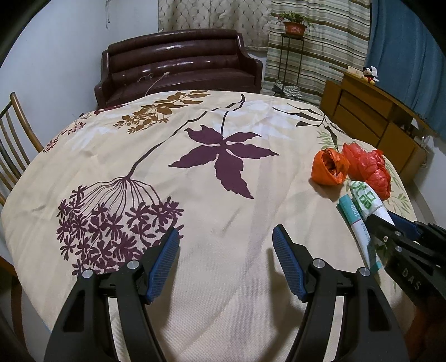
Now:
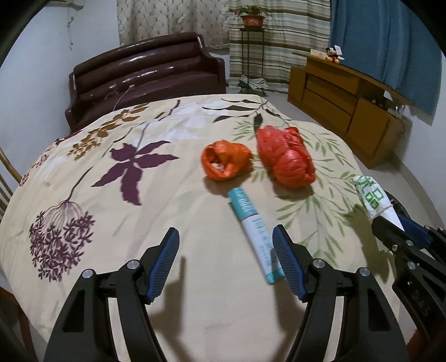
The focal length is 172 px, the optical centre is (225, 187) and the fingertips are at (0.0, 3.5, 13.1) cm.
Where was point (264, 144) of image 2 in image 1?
[355, 159]
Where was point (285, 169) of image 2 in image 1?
[377, 184]
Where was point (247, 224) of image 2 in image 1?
[357, 227]
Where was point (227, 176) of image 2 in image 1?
[340, 183]
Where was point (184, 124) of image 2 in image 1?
[270, 121]
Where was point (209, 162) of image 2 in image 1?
[326, 167]
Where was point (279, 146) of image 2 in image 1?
[372, 164]
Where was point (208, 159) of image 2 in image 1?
[324, 164]
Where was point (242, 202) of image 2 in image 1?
[352, 207]
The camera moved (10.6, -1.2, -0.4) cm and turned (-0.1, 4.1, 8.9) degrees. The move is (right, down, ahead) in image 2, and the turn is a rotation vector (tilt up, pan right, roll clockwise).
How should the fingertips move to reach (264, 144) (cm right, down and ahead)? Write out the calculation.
Match in image 1: (355, 159)
Lens distortion: too large to triangulate
Depth ≈ 18.6 cm
Right of the camera ≈ 4.4 cm
Down from the camera ≈ -4.8 cm
Offset = (right, down, depth) − fingertips = (4.4, -4.8, 18.6) − (0.0, 3.5, 13.1) = (4.4, -8.3, 5.5) cm
Is that point where the fingertips would close? no
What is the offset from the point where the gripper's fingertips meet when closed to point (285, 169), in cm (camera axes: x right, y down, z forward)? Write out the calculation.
Match in image 1: (377, 184)
Lens distortion: too large to triangulate
Depth ≈ 15.8 cm
Right of the camera ≈ 5.8 cm
Down from the camera ≈ -1.7 cm
Offset = (right, down, depth) − fingertips = (5.8, -1.7, 15.8) − (0.0, 3.5, 13.1) = (5.8, -5.2, 2.7) cm
Is that point where the fingertips would close? no
